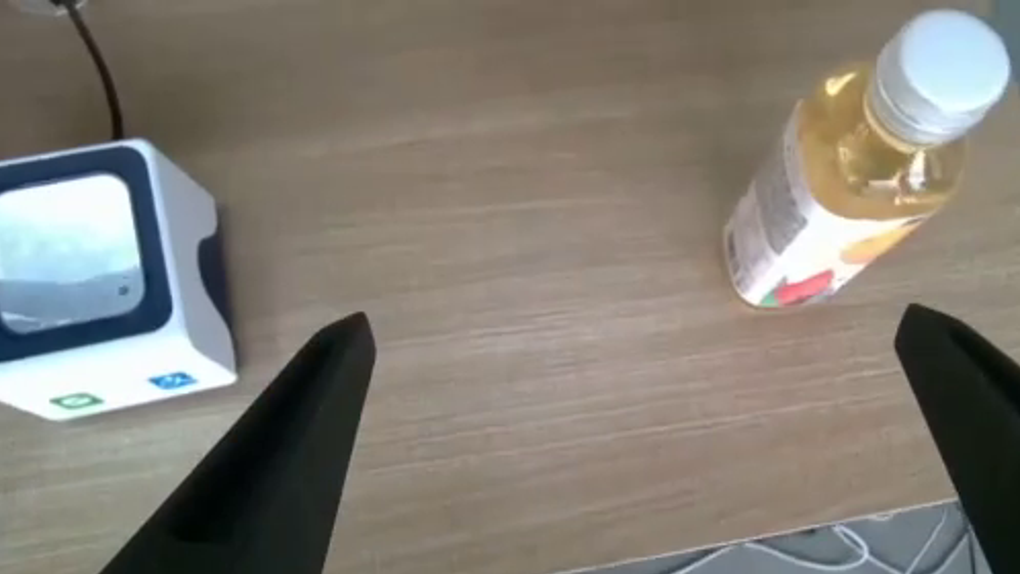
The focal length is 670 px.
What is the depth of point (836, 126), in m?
0.240
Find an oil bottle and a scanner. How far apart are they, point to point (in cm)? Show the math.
Oil bottle: pixel (859, 167), depth: about 24.1 cm
Scanner: pixel (82, 277), depth: about 29.9 cm
Difference in the image plane: about 32.9 cm
Depth difference = 29.9 - 24.1 = 5.8 cm
Straight-line distance = sqrt(difference in the image plane^2 + depth difference^2) = sqrt(32.9^2 + 5.8^2) = 33.4 cm
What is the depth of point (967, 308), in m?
0.396
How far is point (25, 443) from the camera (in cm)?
33.3
